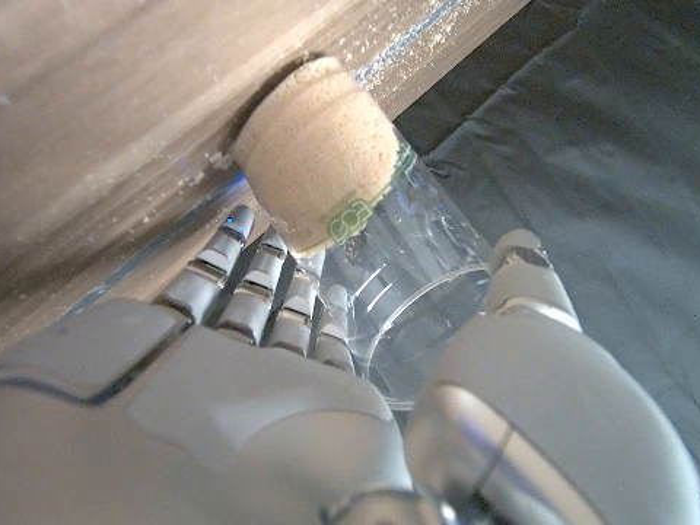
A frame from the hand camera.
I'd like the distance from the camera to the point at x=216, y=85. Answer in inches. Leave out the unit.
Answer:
3.8
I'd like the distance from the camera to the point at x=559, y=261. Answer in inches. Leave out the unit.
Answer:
22.6
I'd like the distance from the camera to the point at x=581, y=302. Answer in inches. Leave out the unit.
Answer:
23.0
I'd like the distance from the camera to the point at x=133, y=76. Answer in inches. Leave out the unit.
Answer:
2.8
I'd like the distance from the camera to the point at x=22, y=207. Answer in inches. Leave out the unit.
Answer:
3.0
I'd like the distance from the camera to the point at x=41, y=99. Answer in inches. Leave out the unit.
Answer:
2.3
